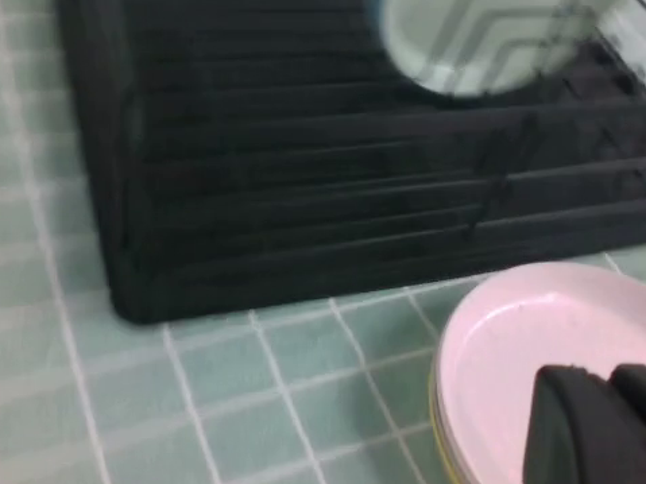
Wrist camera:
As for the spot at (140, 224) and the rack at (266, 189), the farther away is the rack at (266, 189).
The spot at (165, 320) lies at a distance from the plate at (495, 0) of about 30.6 cm.
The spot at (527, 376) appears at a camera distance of 44.0 cm.
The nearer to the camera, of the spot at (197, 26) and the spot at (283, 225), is the spot at (283, 225).
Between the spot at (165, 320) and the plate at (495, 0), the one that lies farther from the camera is the plate at (495, 0).
